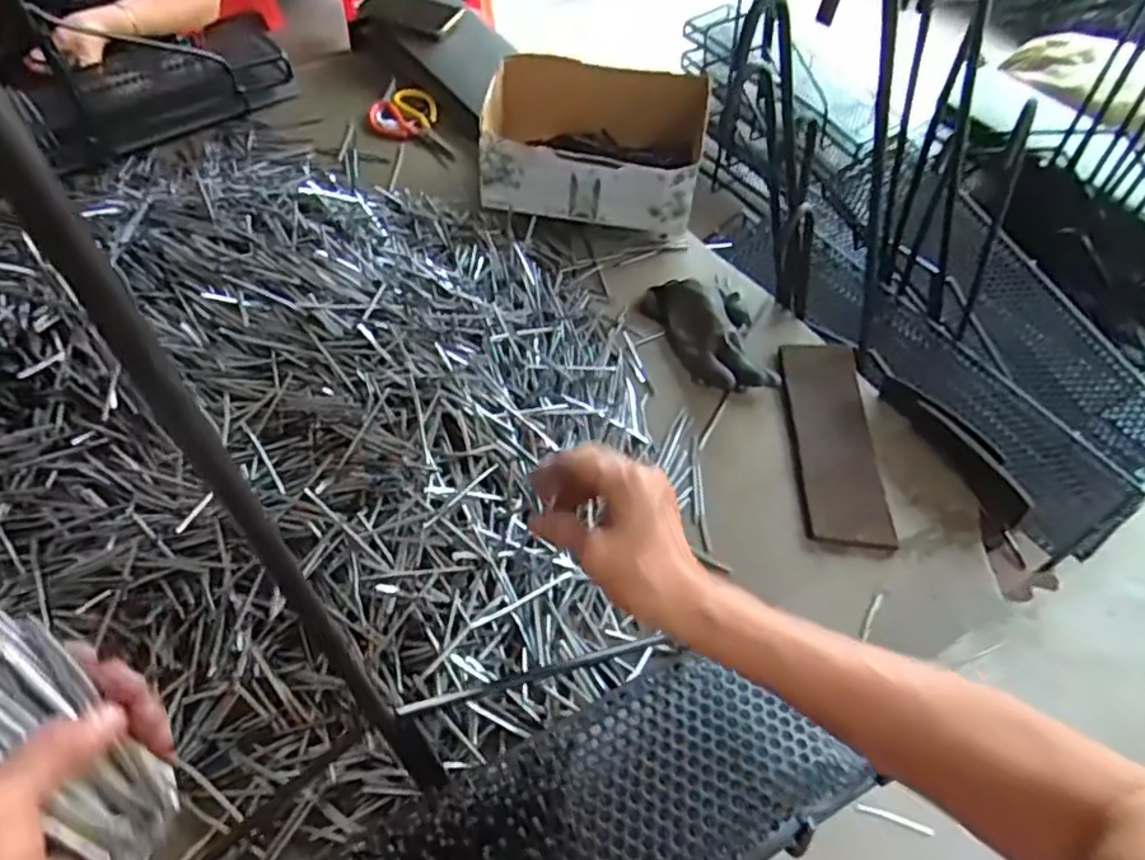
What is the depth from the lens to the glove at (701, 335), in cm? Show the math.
Opposite edges: (671, 279), (754, 387)
Physical size across the view ≈ 16.0 cm
Size in the image = √((754 − 671)² + (387 − 279)²) = 136 px
Focal length ≈ 720 px
Depth = focal length × physical size / size in the image = 720 × 16.0 / 136 = 84.7 cm
